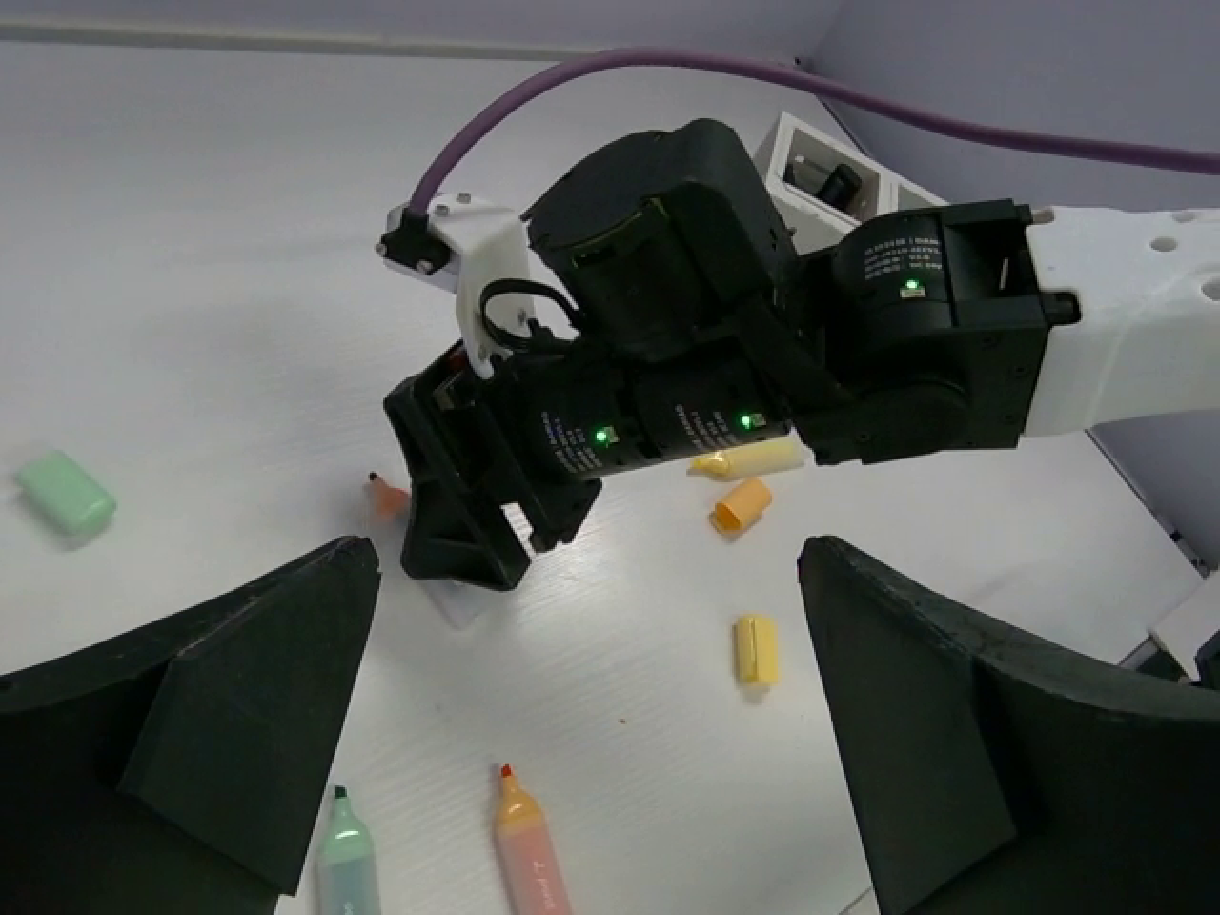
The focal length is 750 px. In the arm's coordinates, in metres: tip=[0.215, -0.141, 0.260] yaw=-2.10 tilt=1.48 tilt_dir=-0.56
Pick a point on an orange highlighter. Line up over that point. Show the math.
Orange highlighter: at (523, 837)
Spot straight below the gripper: (412, 780)
Error right in the image ≈ 0.053 m
Error up in the image ≈ -0.023 m
Image right, in the arm's axes = (cos(yaw), sin(yaw)) = (cos(-2.10), sin(-2.10)) = (-0.505, -0.863)
Image up, in the arm's axes = (-sin(yaw), cos(yaw)) = (0.863, -0.505)
Move = error right × image right + error up × image up = 0.053 × (-0.505, -0.863) + (-0.023) × (0.863, -0.505) = (-0.047, -0.034) m
New position = tip + move = (0.215, -0.141) + (-0.047, -0.034) = (0.168, -0.175) m
Length of the move = √((-0.047)² + (-0.034)²) = 0.058 m
Lined up already (within 0.02 m)? 0.058 ≥ 0.02, so no
